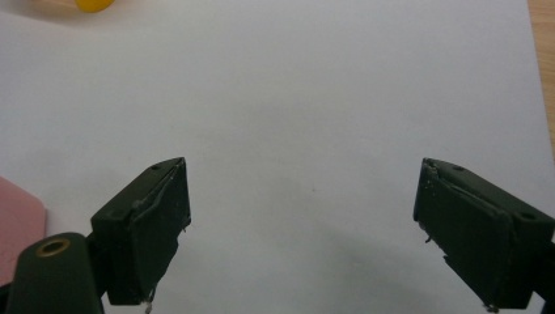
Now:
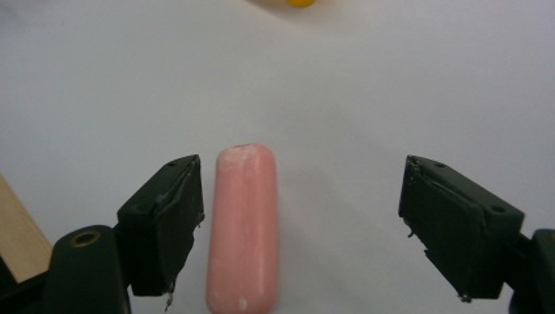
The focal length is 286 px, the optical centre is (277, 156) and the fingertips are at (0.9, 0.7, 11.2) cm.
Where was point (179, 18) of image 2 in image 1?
out of view
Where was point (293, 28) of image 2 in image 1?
[91, 33]
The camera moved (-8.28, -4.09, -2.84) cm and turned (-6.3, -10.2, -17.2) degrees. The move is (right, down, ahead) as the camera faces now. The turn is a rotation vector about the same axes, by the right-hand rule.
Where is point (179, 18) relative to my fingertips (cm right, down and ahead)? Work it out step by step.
Match in image 1: out of view, so can't triangulate
Estimated depth ≈ 26.4 cm
Right of the camera ≈ -9.0 cm
Down from the camera ≈ -12.9 cm
Offset = (right, down, depth) − fingertips = (-9.0, -12.9, 26.4) − (0.9, 0.7, 11.2) = (-9.9, -13.6, 15.2) cm
Between the fingers? no
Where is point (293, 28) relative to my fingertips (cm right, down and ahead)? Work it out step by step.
Match in image 1: (91, 33)
Lens distortion: small
With the camera's turn undone = (91, 33) rotated by (6.3, 10.2, 17.2) degrees = (194, -36)
Parallax in x = 194 − 293 = -99 px
Pixels from centre = 194 − 277 = -83 px
Depth = (focal length × move right − pixels from centre × move ahead) ÷ parallax = (286 × (-8.28) − (-83) × (-2.84)) ÷ (-99) = (-2368.08 − 235.72) ÷ (-99) = -2603.8 ÷ (-99) = 26.3 cm
Right of the camera ≈ 1.6 cm
Down from the camera ≈ -12.0 cm
Offset = (right, down, depth) − fingertips = (1.6, -12.0, 26.3) − (0.9, 0.7, 11.2) = (0.7, -12.7, 15.1) cm
Between the fingers? no
